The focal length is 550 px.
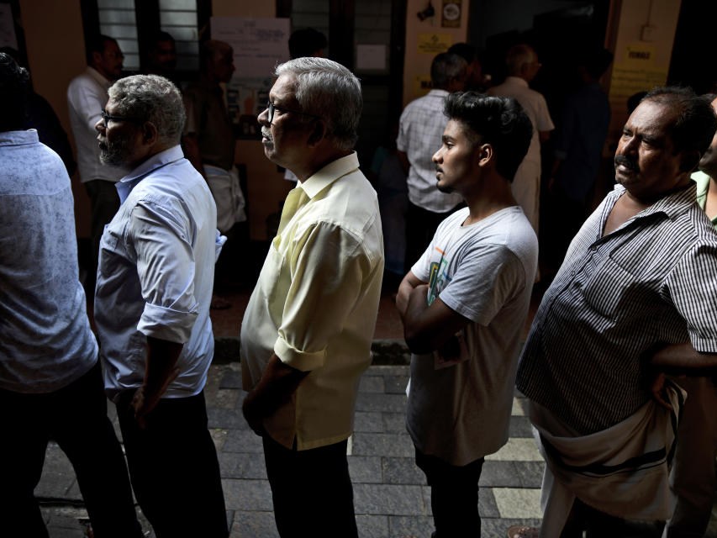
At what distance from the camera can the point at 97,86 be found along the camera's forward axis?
14.4 feet

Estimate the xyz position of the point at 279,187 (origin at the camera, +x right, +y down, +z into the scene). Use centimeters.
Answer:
(-80, -82, 553)

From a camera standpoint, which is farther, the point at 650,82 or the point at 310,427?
the point at 650,82

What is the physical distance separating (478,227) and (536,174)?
125 inches

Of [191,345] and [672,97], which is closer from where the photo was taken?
[672,97]

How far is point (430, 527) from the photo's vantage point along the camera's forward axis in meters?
2.60

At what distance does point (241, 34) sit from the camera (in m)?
5.12

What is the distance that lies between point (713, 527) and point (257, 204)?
445cm

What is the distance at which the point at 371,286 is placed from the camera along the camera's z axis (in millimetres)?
1744

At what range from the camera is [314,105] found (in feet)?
5.40

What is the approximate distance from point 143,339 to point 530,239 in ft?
4.57

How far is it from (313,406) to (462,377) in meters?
0.55

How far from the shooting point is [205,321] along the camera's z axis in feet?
7.28

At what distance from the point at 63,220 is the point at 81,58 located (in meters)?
3.88

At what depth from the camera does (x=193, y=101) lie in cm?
455

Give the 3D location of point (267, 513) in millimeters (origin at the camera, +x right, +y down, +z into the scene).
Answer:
(-448, 1205, 2703)

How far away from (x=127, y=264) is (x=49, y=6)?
439 centimetres

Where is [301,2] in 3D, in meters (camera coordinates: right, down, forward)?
(-0.54, -2.52, 5.17)

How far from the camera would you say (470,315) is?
175 cm

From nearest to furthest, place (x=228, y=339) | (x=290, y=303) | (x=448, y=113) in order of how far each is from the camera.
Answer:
(x=290, y=303) < (x=448, y=113) < (x=228, y=339)

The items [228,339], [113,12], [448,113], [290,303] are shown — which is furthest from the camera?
[113,12]

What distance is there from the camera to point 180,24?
16.9 ft

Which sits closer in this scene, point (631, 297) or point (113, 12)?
point (631, 297)
